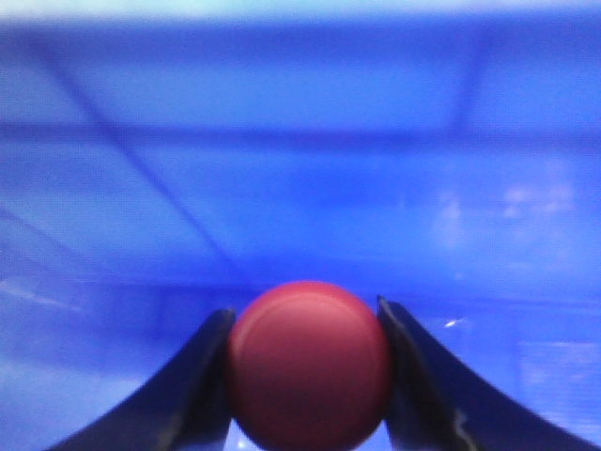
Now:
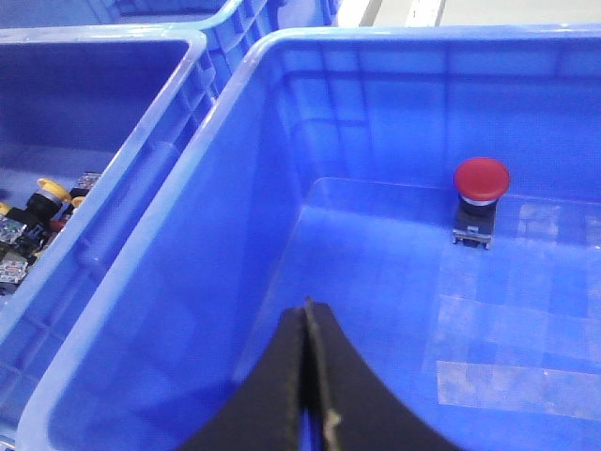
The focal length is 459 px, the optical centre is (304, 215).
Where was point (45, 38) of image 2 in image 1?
out of view
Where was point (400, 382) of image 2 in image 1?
out of view
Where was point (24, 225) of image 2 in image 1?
out of view
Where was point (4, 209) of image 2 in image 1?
out of view
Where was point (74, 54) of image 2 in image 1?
out of view
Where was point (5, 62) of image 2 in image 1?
out of view
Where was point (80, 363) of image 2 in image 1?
out of view
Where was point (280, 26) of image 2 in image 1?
out of view
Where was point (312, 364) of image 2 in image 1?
on the gripper
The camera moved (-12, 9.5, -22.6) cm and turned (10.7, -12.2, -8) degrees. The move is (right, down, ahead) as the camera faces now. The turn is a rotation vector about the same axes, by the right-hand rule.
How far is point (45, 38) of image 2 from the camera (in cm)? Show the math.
In image 1: out of view, so can't triangulate
Estimated depth ≈ 42.1 cm
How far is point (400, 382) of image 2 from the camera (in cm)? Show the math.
In image 1: out of view, so can't triangulate
Estimated depth ≈ 32.9 cm
